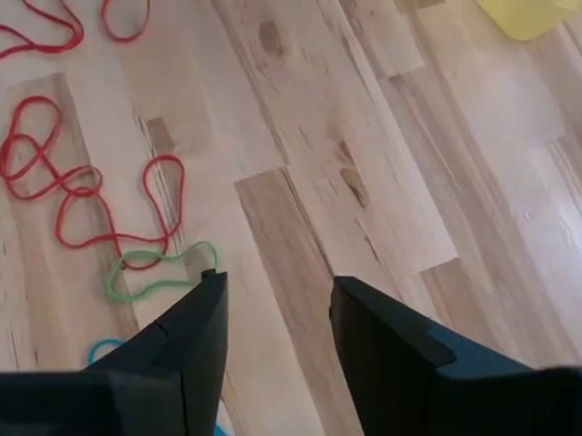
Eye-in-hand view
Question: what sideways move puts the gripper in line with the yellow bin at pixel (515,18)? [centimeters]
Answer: 20 right

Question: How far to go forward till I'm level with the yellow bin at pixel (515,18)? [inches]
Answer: 10

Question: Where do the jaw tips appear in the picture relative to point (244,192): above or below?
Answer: below

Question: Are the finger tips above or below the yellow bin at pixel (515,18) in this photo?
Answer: below

